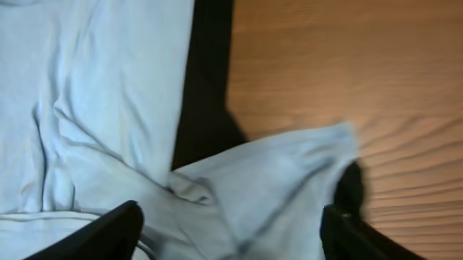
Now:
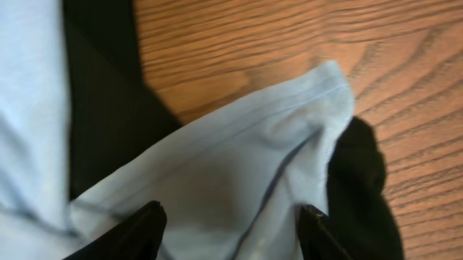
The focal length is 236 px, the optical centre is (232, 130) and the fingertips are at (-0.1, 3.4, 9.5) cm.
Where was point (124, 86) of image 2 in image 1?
[218, 108]
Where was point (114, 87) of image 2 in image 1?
[212, 108]
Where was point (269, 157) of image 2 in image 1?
[297, 172]
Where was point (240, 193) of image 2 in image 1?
[278, 188]
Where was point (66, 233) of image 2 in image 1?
[167, 189]
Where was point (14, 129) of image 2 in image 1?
[143, 119]
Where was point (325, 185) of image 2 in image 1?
[333, 196]
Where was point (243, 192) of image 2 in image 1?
[280, 188]
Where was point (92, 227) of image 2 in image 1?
[183, 188]
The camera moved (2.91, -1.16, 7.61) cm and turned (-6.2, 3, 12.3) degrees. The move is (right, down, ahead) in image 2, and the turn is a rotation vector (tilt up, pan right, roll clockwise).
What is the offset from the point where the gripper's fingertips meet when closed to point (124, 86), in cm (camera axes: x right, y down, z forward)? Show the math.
In image 1: (218, 108)
Lens distortion: small
Corrected for the turn = (218, 108) rotated by (6.2, -3, -12.3) degrees = (198, 87)
Parallax in x = 198 − 124 = 74 px
Pixels from centre = 198 − 232 = -34 px
Depth = (focal length × move right − pixels from centre × move ahead) / parallax = (236 × 2.91 − (-34) × 7.61) / 74 = (686.76 − (-258.74)) / 74 = 945.5 / 74 = 12.8 cm
Right of the camera = (x − centre x) × depth / focal length = (124 − 232) × 12.8 / 236 = -5.9 cm
Down from the camera = (y − centre y) × depth / focal length = (86 − 130) × 12.8 / 236 = -2.4 cm
Offset = (right, down, depth) − fingertips = (-5.9, -2.4, 12.8) − (-0.1, 3.4, 9.5) = (-5.8, -5.8, 3.3) cm
Would the fingertips close on that exact spot? no
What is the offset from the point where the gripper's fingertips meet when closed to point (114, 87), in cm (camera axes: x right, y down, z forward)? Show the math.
In image 1: (212, 108)
Lens distortion: small
Corrected for the turn = (212, 108) rotated by (6.2, -3, -12.3) degrees = (192, 88)
Parallax in x = 192 − 114 = 78 px
Pixels from centre = 192 − 232 = -40 px
Depth = (focal length × move right − pixels from centre × move ahead) / parallax = (236 × 2.91 − (-40) × 7.61) / 78 = (686.76 − (-304.4)) / 78 = 991.16 / 78 = 12.7 cm
Right of the camera = (x − centre x) × depth / focal length = (114 − 232) × 12.7 / 236 = -6.3 cm
Down from the camera = (y − centre y) × depth / focal length = (87 − 130) × 12.7 / 236 = -2.3 cm
Offset = (right, down, depth) − fingertips = (-6.3, -2.3, 12.7) − (-0.1, 3.4, 9.5) = (-6.2, -5.7, 3.2) cm
Would the fingertips close on that exact spot? no
